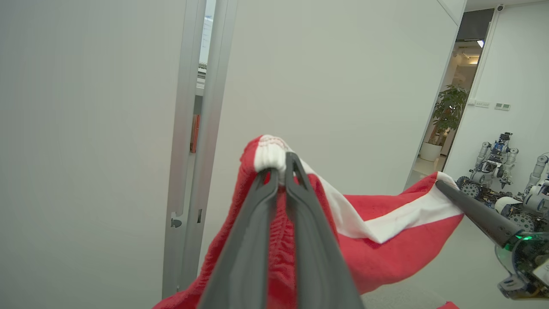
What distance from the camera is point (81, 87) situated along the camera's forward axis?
0.300m

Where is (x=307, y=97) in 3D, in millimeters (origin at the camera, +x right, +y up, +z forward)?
(82, 125, 519)

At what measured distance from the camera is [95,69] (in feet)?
0.993

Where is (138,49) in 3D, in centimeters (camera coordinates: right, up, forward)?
(-21.5, 15.4, 32.3)

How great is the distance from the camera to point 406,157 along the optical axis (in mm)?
881

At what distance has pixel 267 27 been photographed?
418 mm

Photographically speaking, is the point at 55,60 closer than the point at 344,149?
Yes

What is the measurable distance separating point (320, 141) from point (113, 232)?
508mm

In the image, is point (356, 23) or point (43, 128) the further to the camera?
point (356, 23)

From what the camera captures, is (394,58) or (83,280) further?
(394,58)

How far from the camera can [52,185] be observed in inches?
12.34

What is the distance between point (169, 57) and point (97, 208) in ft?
0.958

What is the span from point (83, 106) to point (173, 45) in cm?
16.8

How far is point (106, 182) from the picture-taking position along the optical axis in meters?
0.353

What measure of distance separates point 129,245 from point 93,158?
188 mm

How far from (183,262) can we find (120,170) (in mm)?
262

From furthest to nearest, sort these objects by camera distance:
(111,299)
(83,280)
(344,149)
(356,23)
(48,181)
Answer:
1. (344,149)
2. (356,23)
3. (111,299)
4. (83,280)
5. (48,181)

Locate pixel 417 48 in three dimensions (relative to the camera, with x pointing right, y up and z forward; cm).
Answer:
(49.1, 34.0, 70.0)

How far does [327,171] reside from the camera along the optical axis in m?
0.641

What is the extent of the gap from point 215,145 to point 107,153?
0.183 meters

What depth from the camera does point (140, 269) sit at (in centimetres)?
42.6

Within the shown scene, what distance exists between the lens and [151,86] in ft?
1.138

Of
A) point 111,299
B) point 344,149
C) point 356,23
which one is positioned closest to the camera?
point 111,299
